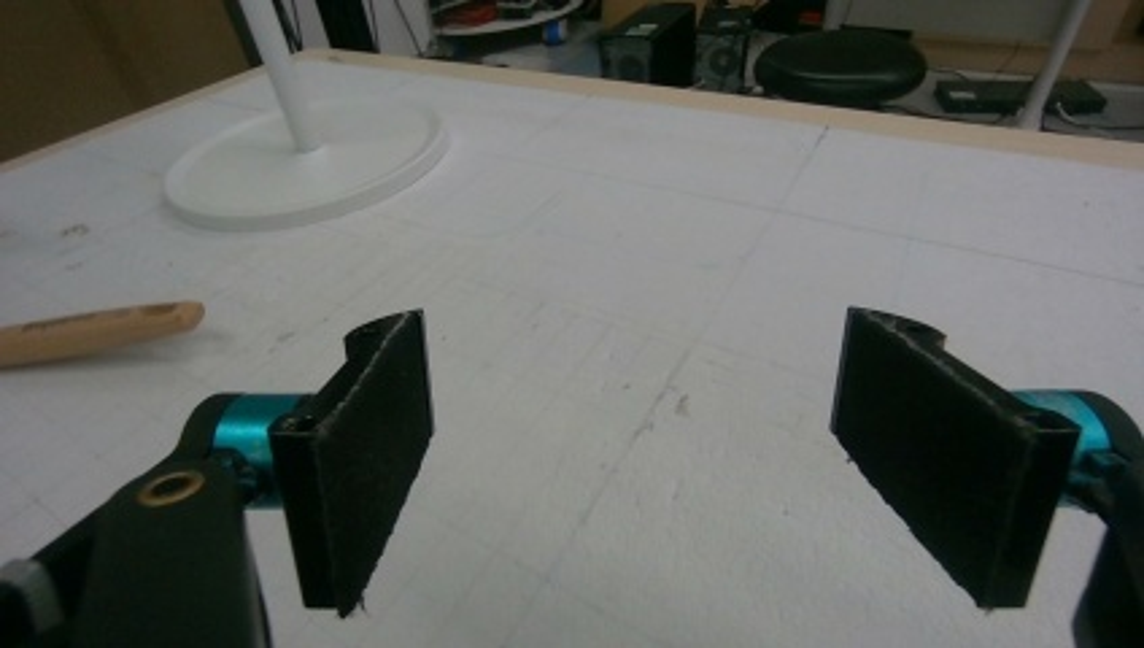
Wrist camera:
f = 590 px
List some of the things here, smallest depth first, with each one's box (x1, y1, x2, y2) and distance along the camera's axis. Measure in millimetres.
wooden handle: [0, 302, 205, 367]; 276 mm
white round stand: [165, 100, 448, 230]; 424 mm
black round stool: [753, 30, 925, 108]; 1072 mm
black computer tower: [693, 5, 753, 94]; 1667 mm
black computer tower: [599, 3, 696, 86]; 1679 mm

